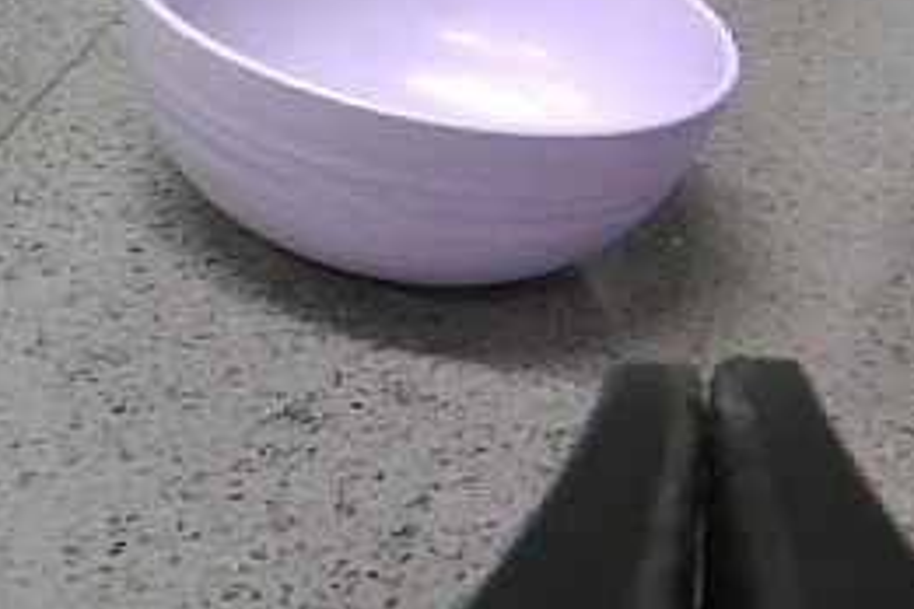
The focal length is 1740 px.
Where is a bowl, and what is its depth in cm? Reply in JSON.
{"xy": [432, 71], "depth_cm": 43.9}
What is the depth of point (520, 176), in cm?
33.7
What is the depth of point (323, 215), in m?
0.341
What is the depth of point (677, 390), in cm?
11.0
